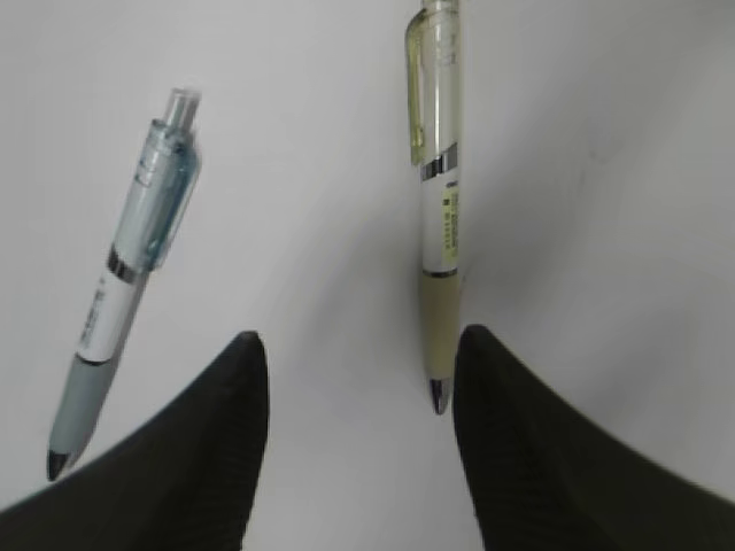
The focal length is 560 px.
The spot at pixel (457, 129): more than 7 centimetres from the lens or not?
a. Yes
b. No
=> a. Yes
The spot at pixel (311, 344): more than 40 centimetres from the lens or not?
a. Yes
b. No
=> b. No
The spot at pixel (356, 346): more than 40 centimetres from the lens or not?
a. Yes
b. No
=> b. No
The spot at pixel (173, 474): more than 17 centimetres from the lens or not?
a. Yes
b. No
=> b. No
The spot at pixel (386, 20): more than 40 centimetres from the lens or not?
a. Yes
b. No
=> b. No
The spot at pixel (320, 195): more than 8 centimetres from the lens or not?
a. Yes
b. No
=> a. Yes
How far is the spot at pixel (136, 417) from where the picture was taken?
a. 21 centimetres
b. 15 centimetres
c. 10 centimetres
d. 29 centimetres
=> a. 21 centimetres
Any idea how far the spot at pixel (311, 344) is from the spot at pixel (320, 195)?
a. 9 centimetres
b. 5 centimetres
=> b. 5 centimetres
